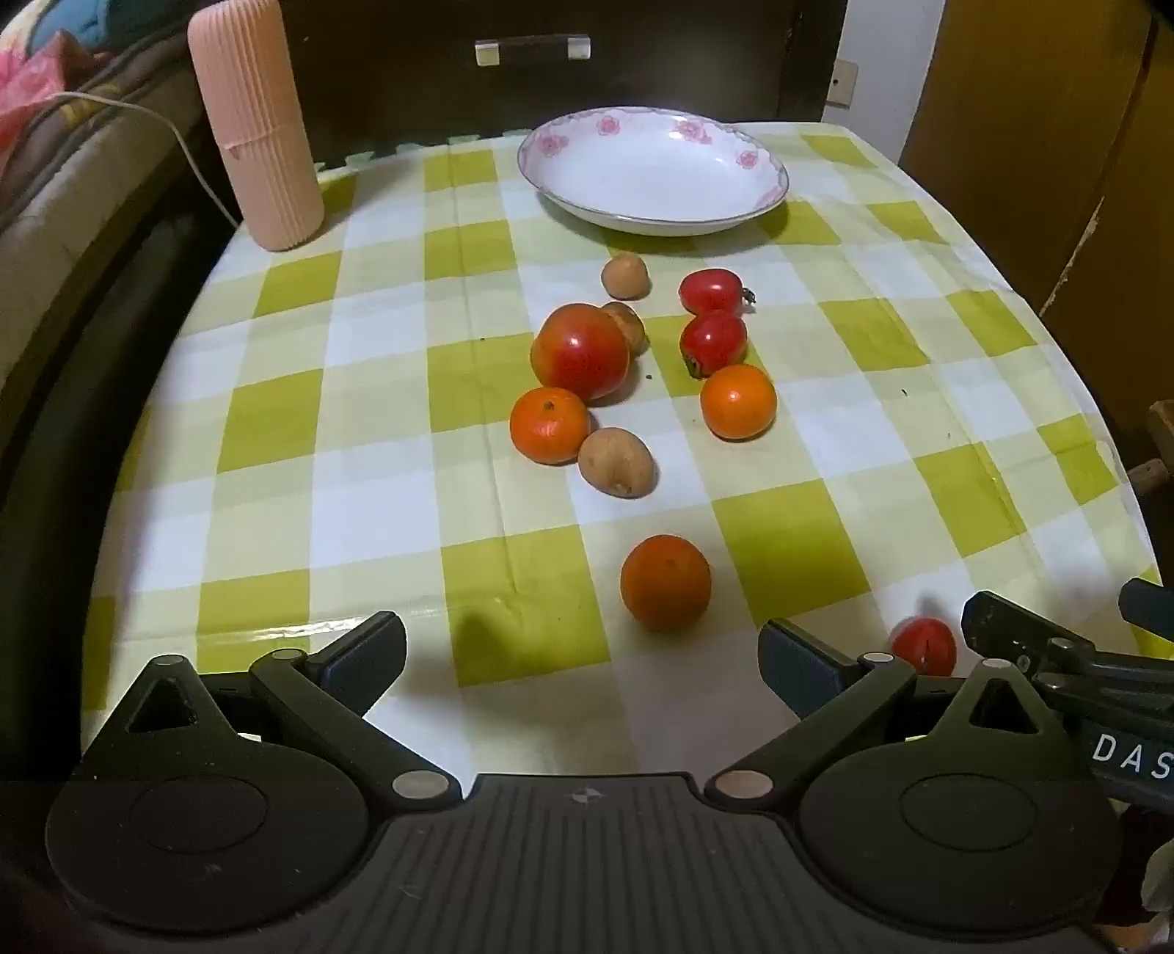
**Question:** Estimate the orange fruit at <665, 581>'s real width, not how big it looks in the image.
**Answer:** 3.3 centimetres

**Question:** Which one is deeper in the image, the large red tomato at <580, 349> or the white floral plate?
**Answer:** The white floral plate

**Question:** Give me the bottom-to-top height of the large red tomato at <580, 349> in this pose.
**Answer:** 3.7 centimetres

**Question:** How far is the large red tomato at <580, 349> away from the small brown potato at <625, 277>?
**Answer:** 8.0 centimetres

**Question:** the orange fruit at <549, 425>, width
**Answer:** 3.3 centimetres

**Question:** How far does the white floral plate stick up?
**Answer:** 3.4 centimetres

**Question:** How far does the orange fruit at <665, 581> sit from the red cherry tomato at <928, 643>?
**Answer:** 10.4 centimetres

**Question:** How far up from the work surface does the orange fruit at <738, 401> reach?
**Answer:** 2.5 centimetres

